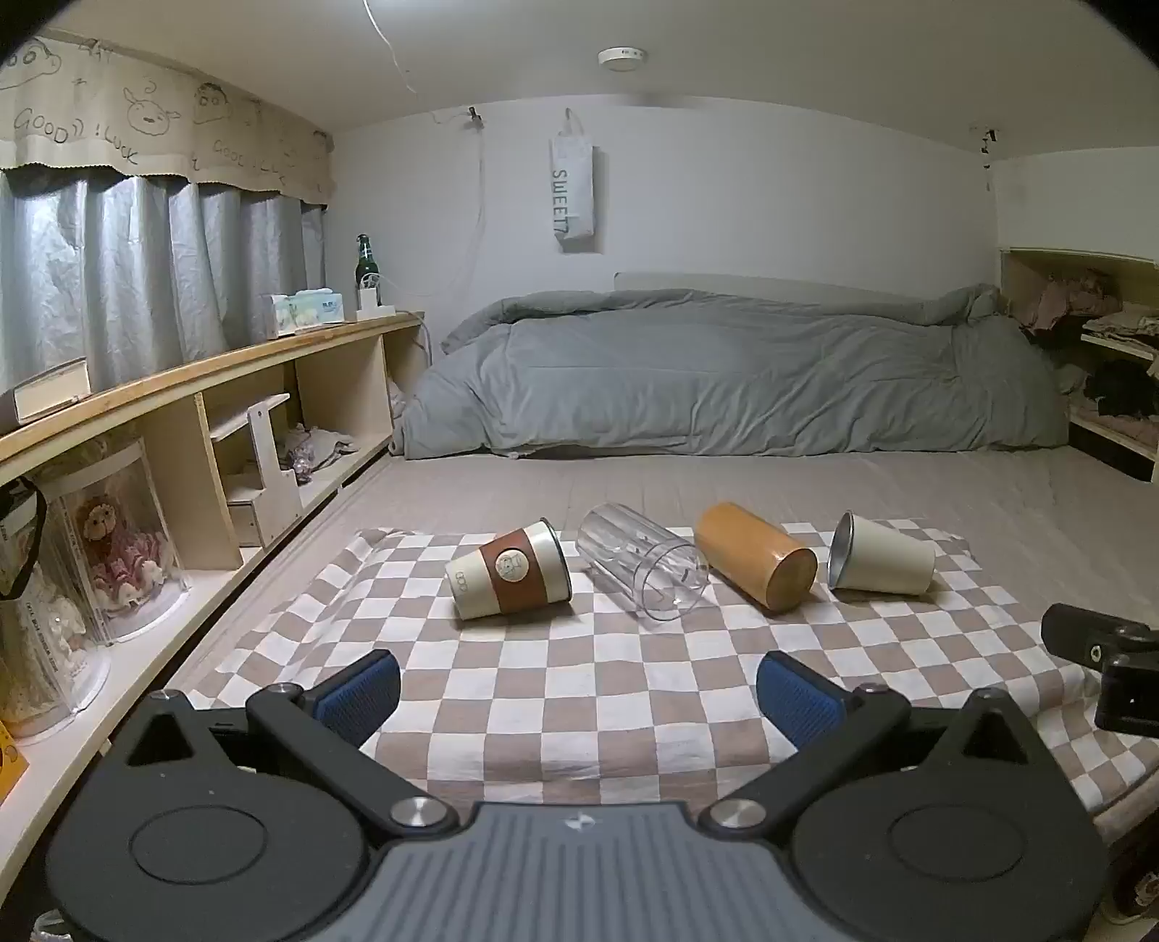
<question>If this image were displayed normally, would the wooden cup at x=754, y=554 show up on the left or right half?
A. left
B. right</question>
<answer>B</answer>
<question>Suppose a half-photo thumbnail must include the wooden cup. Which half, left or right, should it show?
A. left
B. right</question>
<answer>B</answer>
